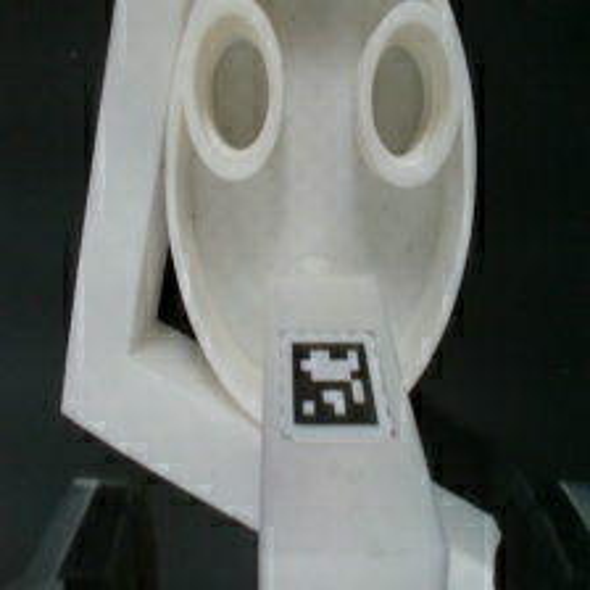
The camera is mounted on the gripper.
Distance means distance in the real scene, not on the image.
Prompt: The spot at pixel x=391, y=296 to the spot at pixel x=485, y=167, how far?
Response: 4.8 cm

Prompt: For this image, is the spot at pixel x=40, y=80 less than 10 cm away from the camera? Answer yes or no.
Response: No

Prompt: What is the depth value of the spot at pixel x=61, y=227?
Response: 16.8 cm

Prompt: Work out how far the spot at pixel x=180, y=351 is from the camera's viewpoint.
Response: 16.1 cm

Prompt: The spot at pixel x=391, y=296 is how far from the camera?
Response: 16.1 cm

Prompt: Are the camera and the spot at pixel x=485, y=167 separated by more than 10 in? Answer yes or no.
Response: No

